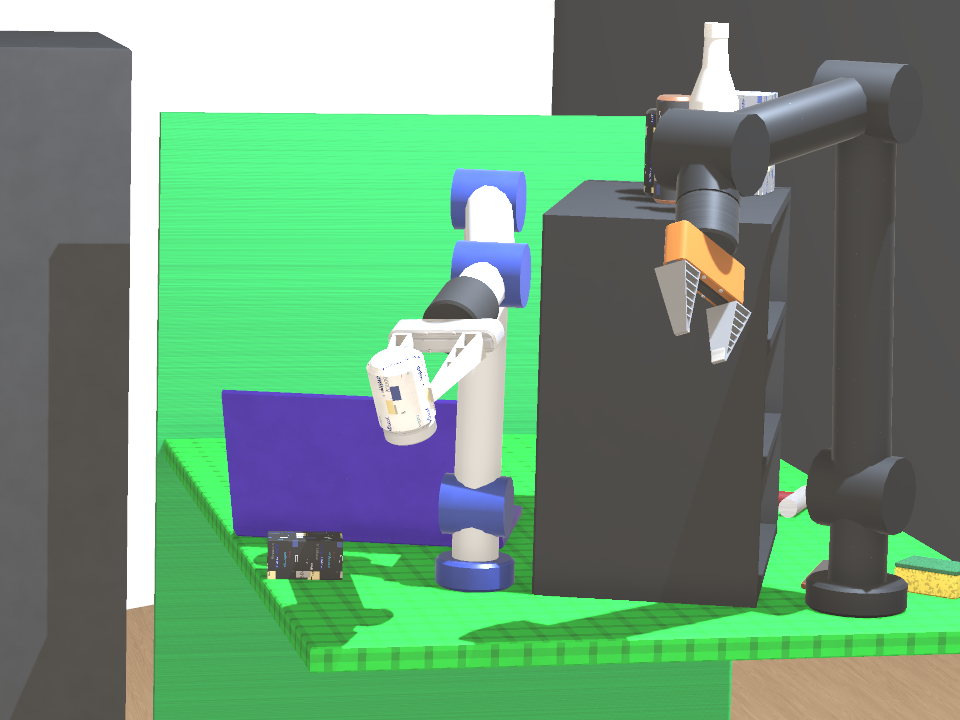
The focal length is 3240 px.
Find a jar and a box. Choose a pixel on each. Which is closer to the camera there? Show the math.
Jar: at (402, 395), depth ≈ 348.1 cm
Box: at (304, 555), depth ≈ 399.8 cm
Depths: 348.1 < 399.8
Closer: jar
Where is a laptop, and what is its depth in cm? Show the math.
Position in the image: (334, 469)
Opposite edges: (227, 463), (444, 473)
Apparent size = √((444 − 227)² + (473 − 463)²) = 217 px
Physical size ≈ 28.3 cm
Depth = focal length × physical size ÷ apparent size = 3240 × 28.3 ÷ 217 = 422.5 cm
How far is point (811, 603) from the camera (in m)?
3.907
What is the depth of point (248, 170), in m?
4.913
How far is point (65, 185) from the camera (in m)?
5.089
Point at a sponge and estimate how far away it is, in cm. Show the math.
Position in the image: (930, 576)
Opposite edges: (925, 594), (930, 558)
Apparent size = √((930 − 925)² + (594 − 558)²) = 36 px
Physical size ≈ 4.6 cm
Depth = focal length × physical size ÷ apparent size = 3240 × 4.6 ÷ 36 = 414.0 cm
